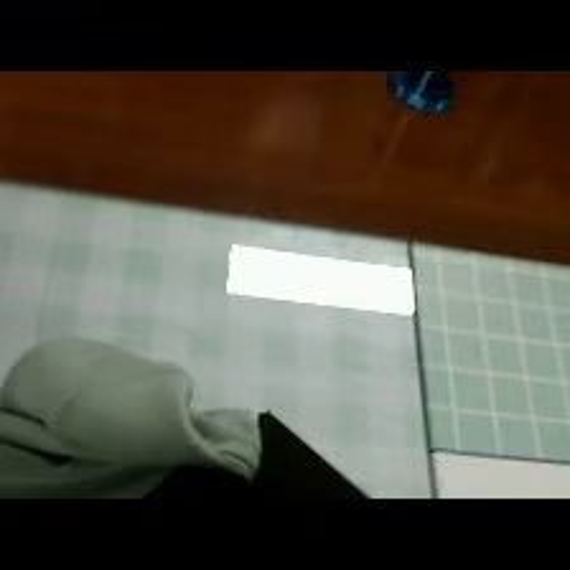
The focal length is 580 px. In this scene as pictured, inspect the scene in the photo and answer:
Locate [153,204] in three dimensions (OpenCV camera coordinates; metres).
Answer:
(-0.103, -0.124, 0.646)

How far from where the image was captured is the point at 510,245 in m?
0.72

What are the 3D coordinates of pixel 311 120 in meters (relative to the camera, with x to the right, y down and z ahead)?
(0.083, -0.253, 0.752)

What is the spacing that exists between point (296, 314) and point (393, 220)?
182mm

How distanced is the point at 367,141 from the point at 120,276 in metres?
0.37

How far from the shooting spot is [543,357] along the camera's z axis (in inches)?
25.92

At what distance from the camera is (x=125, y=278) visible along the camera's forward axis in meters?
0.61

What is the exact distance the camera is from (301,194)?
69.2 centimetres

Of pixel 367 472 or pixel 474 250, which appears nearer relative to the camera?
pixel 367 472

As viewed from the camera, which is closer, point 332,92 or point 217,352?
point 217,352

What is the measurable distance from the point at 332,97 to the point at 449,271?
0.28 m

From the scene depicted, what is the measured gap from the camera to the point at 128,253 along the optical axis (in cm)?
62.2

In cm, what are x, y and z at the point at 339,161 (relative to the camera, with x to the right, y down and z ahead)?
(11.5, -19.4, 72.8)

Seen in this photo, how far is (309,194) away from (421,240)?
144mm

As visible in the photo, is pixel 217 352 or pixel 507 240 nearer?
pixel 217 352

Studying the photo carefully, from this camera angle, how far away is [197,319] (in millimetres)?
598

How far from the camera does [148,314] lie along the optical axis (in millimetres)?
589

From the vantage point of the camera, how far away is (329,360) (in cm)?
60.6

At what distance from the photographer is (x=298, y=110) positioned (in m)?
0.76

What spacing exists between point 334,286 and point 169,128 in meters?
0.28

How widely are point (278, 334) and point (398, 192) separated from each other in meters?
0.26
